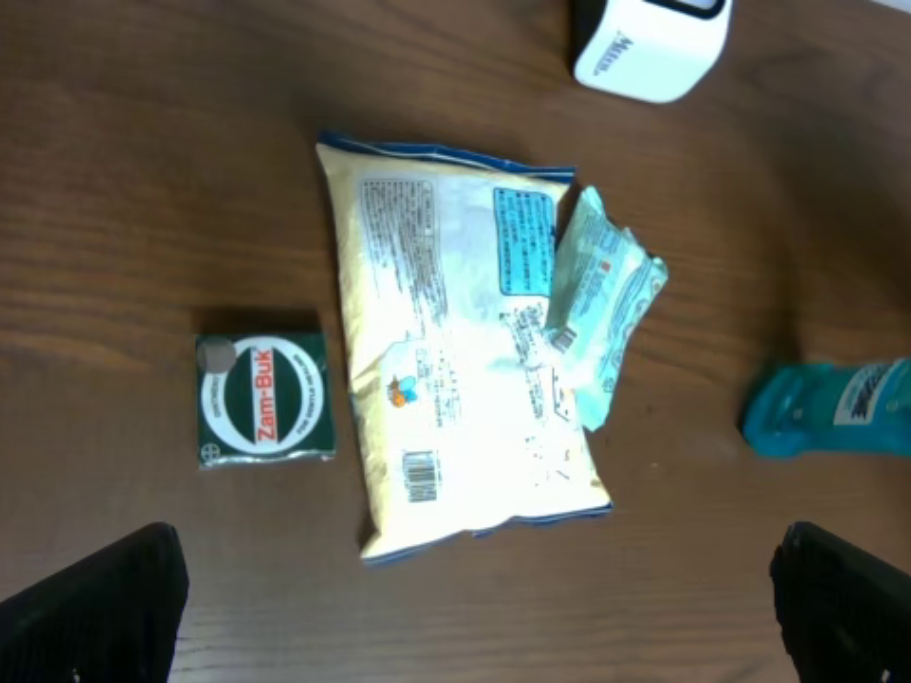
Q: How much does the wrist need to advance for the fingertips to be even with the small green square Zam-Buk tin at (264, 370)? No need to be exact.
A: Looks like 19 cm.
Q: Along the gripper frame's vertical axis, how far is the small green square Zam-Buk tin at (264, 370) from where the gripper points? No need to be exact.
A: Shift 7 cm down.
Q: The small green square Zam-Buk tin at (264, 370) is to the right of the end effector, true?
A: no
